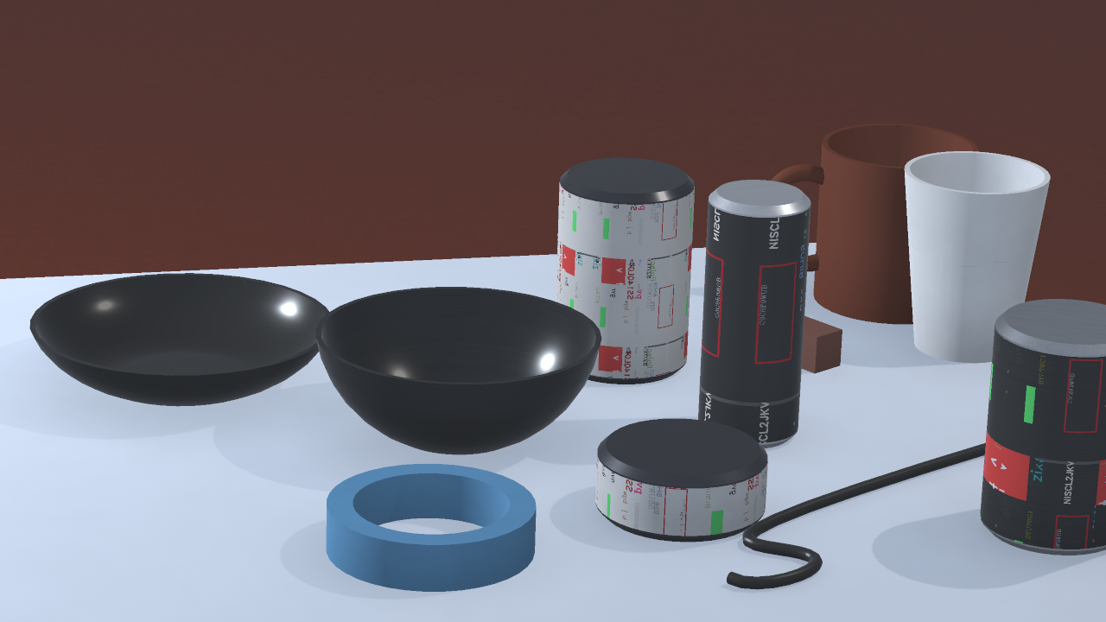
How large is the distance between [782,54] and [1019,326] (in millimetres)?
3906

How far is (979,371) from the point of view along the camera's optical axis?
75.69 inches

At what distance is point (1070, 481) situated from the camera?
166.5 cm

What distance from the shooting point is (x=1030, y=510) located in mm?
1675

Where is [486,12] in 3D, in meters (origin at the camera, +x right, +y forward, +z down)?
(-0.111, 5.747, -0.499)

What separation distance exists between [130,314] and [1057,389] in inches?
21.63

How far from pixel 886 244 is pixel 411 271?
0.945 feet

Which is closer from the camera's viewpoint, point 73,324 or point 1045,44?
point 73,324

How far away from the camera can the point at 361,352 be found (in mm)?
1836

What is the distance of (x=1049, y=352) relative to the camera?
1.65 m

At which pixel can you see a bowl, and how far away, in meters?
(180, 336), 1.917 meters

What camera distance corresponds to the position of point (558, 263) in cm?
189.0

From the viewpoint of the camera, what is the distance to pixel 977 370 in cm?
192.5

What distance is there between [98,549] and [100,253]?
2.88m

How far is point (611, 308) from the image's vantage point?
1.87 meters

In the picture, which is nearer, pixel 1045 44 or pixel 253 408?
pixel 253 408

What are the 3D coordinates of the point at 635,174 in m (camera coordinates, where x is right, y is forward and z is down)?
(0.045, 1.884, -0.075)

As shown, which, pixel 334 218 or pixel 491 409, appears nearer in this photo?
pixel 491 409
